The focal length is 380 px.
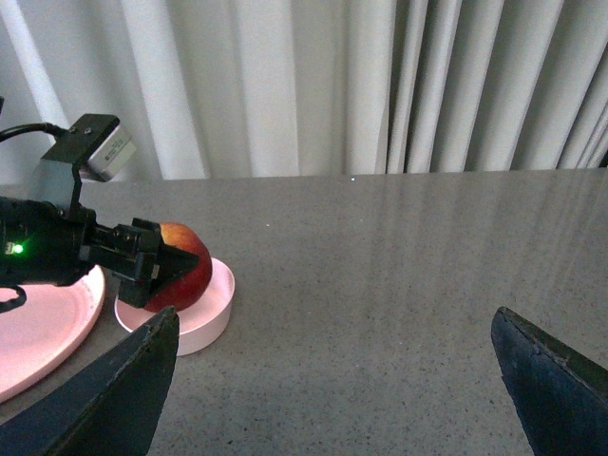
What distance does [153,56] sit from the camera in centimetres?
59.1

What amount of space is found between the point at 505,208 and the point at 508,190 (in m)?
0.08

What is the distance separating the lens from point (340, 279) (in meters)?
0.46

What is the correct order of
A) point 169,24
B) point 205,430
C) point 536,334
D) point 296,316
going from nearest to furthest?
point 536,334
point 205,430
point 296,316
point 169,24

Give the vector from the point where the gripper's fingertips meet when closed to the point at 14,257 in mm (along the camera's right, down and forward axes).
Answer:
(-191, -6, 137)

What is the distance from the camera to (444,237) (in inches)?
21.19

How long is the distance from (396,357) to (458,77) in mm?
475

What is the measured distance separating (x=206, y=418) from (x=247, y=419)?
0.03m

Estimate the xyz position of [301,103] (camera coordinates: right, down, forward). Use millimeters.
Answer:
(-5, -216, 630)

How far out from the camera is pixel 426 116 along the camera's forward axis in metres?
0.64

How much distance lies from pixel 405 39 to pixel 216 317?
0.49 m

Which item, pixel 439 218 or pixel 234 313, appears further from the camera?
pixel 439 218

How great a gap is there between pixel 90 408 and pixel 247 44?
2.014ft

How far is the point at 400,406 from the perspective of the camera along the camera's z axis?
31.8 centimetres

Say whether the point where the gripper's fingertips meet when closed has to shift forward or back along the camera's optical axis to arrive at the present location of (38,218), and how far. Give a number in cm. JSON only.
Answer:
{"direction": "forward", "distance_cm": 14.7}

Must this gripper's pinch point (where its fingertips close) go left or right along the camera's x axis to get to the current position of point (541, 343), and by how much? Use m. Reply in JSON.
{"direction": "right", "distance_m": 0.044}

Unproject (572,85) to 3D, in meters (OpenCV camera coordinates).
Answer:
(0.439, -0.242, 0.614)

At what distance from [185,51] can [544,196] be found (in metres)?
0.65

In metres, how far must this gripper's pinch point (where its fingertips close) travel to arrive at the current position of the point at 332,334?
0.30

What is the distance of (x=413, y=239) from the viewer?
1.752ft

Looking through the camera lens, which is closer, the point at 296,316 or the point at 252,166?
the point at 296,316

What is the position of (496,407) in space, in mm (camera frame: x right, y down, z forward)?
(162, 147, 316)

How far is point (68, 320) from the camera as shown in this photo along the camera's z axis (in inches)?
15.80

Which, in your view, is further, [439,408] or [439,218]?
[439,218]

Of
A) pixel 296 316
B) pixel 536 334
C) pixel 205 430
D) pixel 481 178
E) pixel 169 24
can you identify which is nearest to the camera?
pixel 536 334

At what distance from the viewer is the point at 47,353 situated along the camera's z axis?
0.36m

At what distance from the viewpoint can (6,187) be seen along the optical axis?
705 millimetres
